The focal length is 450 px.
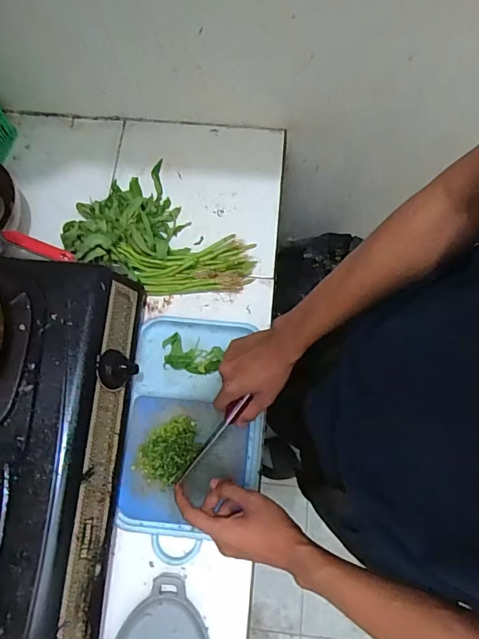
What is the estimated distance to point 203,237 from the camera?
75.5 centimetres

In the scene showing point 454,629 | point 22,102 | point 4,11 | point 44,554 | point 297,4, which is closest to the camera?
point 454,629

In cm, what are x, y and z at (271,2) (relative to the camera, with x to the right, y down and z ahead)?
(4.2, -41.8, 59.9)

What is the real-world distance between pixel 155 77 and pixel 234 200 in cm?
23.8

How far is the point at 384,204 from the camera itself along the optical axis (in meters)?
1.070

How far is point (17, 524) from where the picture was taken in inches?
20.55

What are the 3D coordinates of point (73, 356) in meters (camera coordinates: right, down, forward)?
(-0.211, 0.048, 0.579)

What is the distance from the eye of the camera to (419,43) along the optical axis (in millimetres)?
642

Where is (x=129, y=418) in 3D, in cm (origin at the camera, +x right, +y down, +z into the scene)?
(-15.6, 14.0, 64.3)

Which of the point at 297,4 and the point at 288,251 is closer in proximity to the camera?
the point at 297,4

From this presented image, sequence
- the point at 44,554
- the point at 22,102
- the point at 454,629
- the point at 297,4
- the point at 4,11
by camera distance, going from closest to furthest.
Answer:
the point at 454,629, the point at 44,554, the point at 297,4, the point at 4,11, the point at 22,102

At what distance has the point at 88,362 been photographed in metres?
0.587

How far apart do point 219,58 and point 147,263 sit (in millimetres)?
335

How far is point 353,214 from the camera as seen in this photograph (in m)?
1.095

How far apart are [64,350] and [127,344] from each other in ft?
0.301

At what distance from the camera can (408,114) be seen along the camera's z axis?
31.81 inches

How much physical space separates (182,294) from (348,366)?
13.65 inches

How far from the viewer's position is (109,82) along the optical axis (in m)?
0.776

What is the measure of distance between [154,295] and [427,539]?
0.519 m

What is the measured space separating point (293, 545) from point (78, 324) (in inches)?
14.62

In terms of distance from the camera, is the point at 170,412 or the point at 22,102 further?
the point at 22,102

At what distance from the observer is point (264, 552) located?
1.619ft

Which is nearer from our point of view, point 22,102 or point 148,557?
point 148,557
